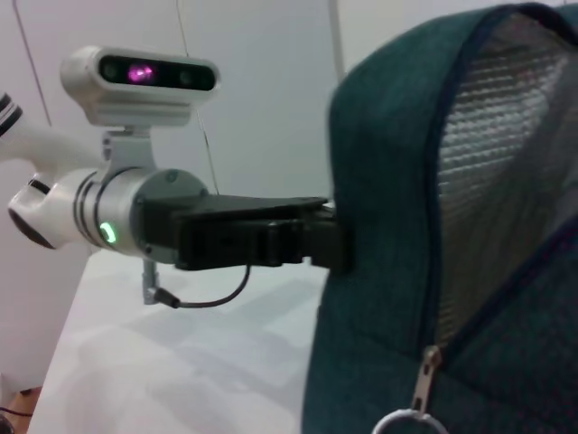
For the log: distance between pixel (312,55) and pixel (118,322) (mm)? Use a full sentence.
The distance of pixel (312,55) from pixel (118,322) is about 971 mm.

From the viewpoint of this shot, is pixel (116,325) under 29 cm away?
No.

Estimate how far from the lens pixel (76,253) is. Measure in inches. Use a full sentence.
In camera coordinates, pixel (76,253) has a depth of 55.9 in.

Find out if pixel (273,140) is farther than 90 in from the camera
No.

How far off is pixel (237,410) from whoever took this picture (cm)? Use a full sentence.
From the viewpoint of this photo, pixel (237,410) is 34.2 cm away.

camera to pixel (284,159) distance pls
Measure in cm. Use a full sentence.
From the lens, pixel (284,159) is about 141.0 cm away.

